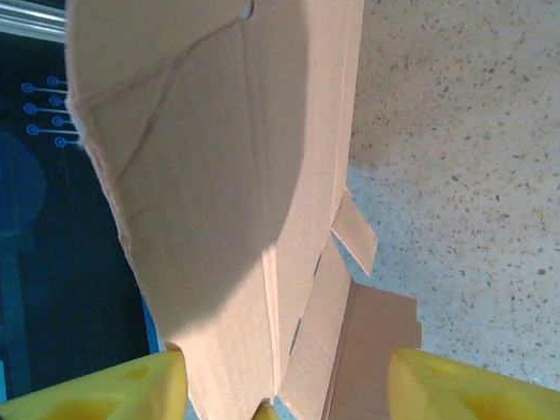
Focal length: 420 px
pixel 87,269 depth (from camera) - 672 mm
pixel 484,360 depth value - 259 mm
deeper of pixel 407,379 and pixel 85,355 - pixel 85,355
